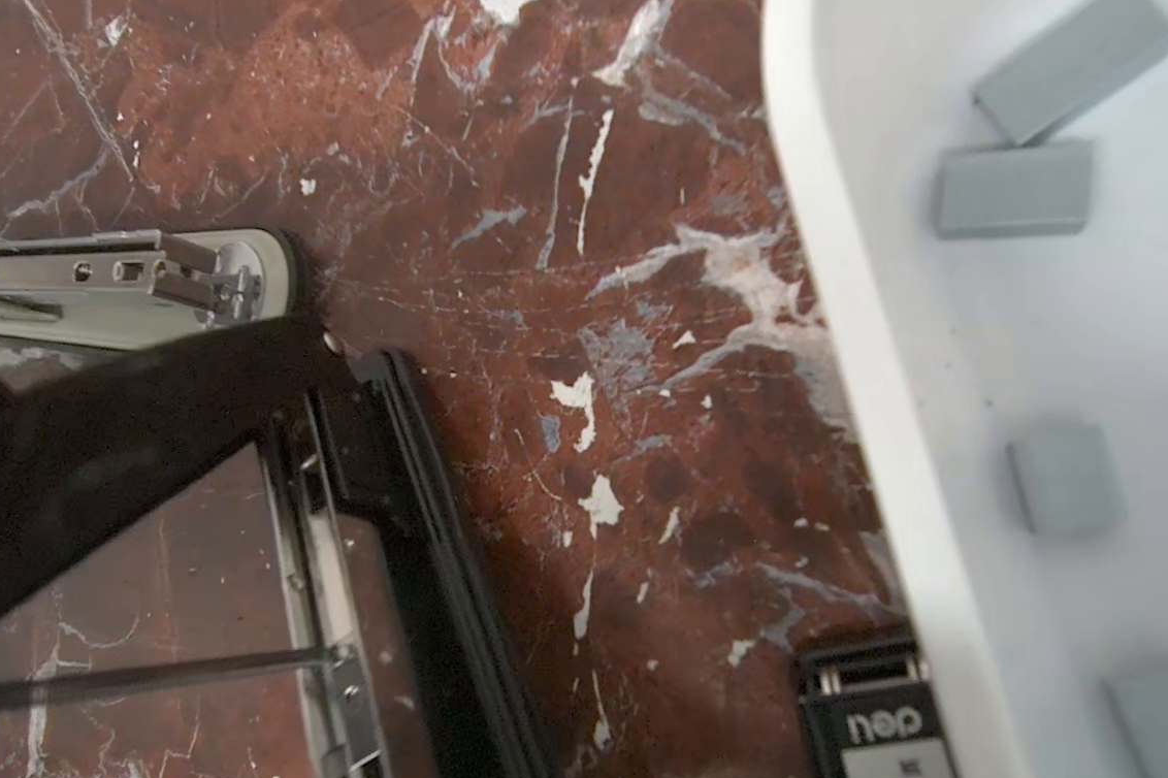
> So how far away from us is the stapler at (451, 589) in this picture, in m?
I'd say 0.145 meters.
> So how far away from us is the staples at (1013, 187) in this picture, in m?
I'd say 0.121 meters.
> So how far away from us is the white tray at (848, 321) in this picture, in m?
I'd say 0.076 meters.
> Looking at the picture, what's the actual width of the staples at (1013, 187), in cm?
Maybe 1.5 centimeters.
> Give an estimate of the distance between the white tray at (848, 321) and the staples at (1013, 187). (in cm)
7.1 centimeters
